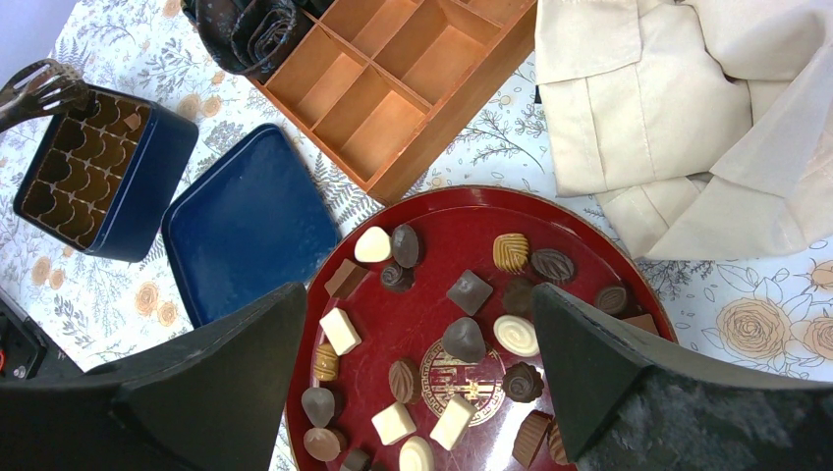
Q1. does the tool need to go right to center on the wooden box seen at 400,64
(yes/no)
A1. no

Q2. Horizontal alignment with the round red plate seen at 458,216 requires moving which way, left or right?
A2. right

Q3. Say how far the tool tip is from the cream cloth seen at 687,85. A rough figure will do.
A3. approximately 25cm

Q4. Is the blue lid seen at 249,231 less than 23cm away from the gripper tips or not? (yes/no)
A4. no

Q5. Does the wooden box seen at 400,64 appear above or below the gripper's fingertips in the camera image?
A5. above

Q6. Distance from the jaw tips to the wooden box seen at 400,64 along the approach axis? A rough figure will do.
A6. approximately 30cm

